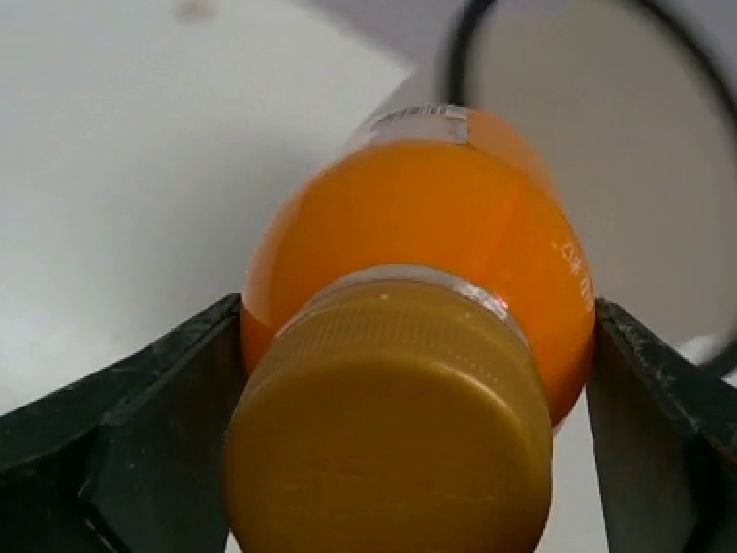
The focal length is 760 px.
I want the one farther from the camera, the spot at pixel (x=144, y=57) or the spot at pixel (x=545, y=389). Answer in JSON.
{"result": "spot at pixel (x=144, y=57)"}
Need depth of the spot at pixel (x=216, y=431) from the camera. Answer in centimeters. Answer in JSON.
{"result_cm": 12.4}
what's the real distance the spot at pixel (x=144, y=57) to the orange bottle at (x=425, y=243)
Answer in centimeters. Answer in JSON.
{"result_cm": 41.7}
am i right that the spot at pixel (x=303, y=146) is further from camera than the orange bottle at (x=425, y=243)
Answer in JSON.
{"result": true}
